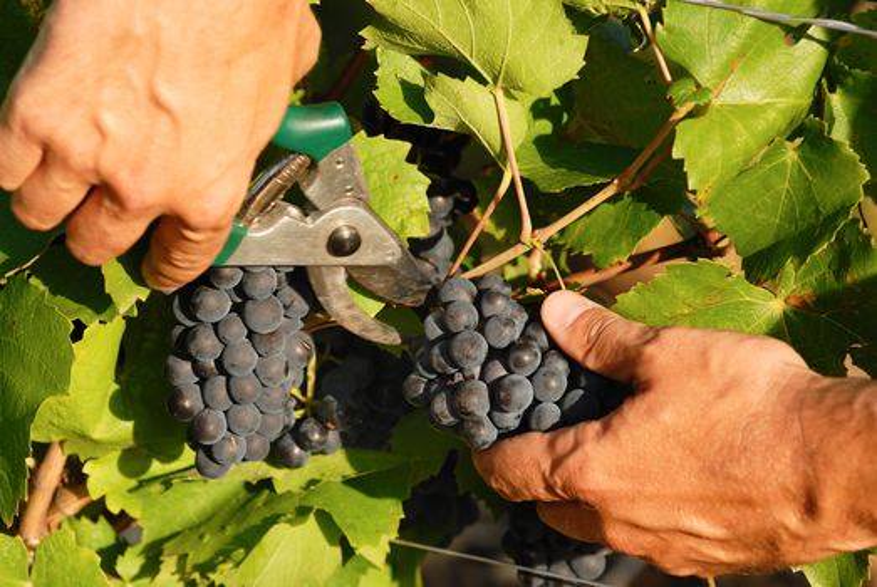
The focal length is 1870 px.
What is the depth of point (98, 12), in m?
0.612
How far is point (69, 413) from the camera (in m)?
0.805
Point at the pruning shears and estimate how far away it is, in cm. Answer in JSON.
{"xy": [326, 223], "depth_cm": 71.6}
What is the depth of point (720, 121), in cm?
77.9
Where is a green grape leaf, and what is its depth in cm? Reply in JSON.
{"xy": [788, 198], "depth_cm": 78.2}
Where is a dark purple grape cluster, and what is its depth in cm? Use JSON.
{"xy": [498, 368], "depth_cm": 72.5}
